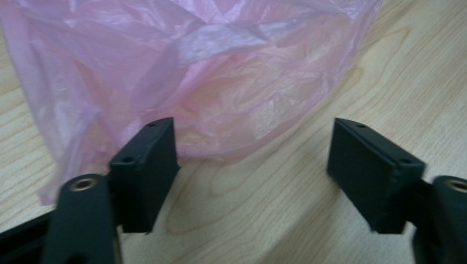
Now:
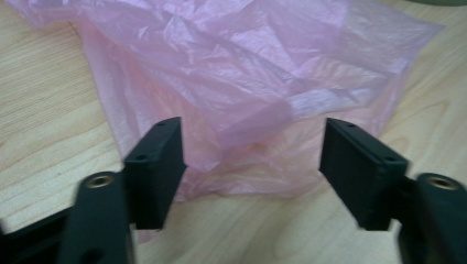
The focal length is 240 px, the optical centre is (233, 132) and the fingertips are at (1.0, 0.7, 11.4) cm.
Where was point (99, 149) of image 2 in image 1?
[23, 108]
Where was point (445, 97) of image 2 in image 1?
[408, 23]
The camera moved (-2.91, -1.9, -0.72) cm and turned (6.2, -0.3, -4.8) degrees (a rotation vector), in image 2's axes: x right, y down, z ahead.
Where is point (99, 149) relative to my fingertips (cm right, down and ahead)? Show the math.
Match in image 1: (23, 108)
Lens distortion: small
Corrected for the turn = (23, 108) rotated by (-6.2, 0.3, 4.8) degrees = (29, 117)
Shift in x = 29 - 99 = -70 px
Pixels from centre = 29 - 233 = -204 px
Depth = (focal length * move right - pixels from centre * move ahead) / shift = (240 * (-2.91) - (-204) * (-0.72)) / (-70) = (-698.4 - 146.88) / (-70) = -845.28 / (-70) = 12.1 cm
Right of the camera = (x - centre x) * depth / focal length = (99 - 233) * 12.1 / 240 = -6.8 cm
Down from the camera = (y - centre y) * depth / focal length = (149 - 132) * 12.1 / 240 = 0.9 cm
Offset = (right, down, depth) - fingertips = (-6.8, 0.9, 12.1) - (1.0, 0.7, 11.4) = (-7.8, 0.2, 0.7) cm
Between the fingers? no
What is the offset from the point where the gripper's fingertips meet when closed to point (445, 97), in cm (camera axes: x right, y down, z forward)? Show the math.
Match in image 1: (408, 23)
Lens distortion: small
Corrected for the turn = (408, 23) rotated by (-6.2, 0.3, 4.8) degrees = (410, 67)
Shift in x = 410 - 445 = -35 px
Pixels from centre = 410 - 233 = 177 px
Depth = (focal length * move right - pixels from centre * move ahead) / shift = (240 * (-2.91) - 177 * (-0.72)) / (-35) = (-698.4 - (-127.44)) / (-35) = -570.96 / (-35) = 16.3 cm
Right of the camera ~ 14.6 cm
Down from the camera ~ -2.4 cm
Offset = (right, down, depth) - fingertips = (14.6, -2.4, 16.3) - (1.0, 0.7, 11.4) = (13.6, -3.1, 4.9) cm
Between the fingers? no
